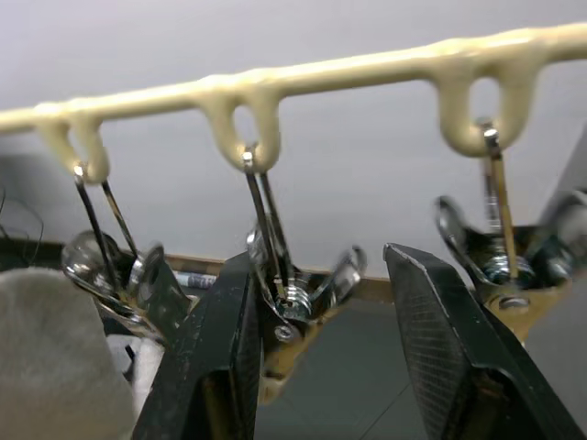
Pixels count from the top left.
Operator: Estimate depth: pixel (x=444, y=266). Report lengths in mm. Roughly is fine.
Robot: Around 78 mm.
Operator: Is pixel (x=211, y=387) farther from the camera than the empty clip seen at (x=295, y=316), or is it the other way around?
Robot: The empty clip seen at (x=295, y=316), it's more distant.
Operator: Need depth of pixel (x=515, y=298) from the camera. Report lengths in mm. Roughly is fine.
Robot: Close to 89 mm.
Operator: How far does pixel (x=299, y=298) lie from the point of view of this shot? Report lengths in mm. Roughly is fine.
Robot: Depth: 98 mm.
